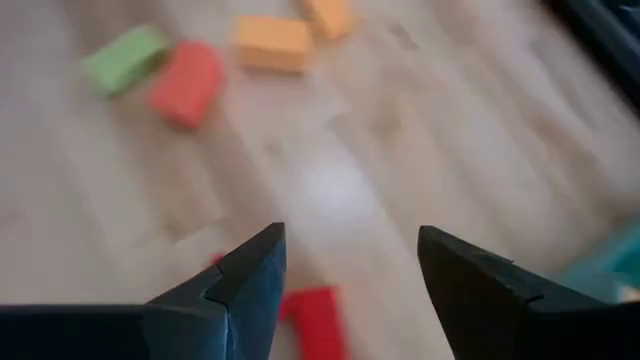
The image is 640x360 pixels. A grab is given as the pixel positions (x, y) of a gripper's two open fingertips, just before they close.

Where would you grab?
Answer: [[157, 75], [229, 107]]

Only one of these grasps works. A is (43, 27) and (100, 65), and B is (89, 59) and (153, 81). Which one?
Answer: B

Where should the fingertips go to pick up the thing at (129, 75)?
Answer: [[107, 35], [156, 90]]

